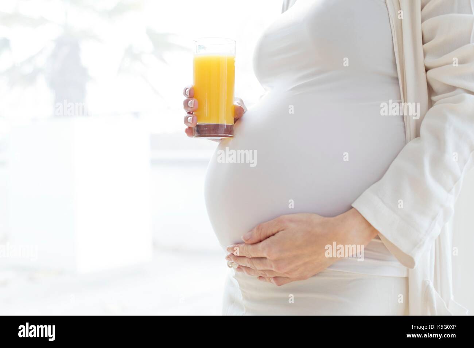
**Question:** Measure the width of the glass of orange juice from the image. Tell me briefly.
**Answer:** Around 6 cm across.

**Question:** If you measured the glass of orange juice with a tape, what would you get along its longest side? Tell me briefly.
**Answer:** Roughly 14 cm at its longest.

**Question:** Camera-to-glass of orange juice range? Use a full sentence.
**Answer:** The camera is 91 cm from the glass of orange juice.

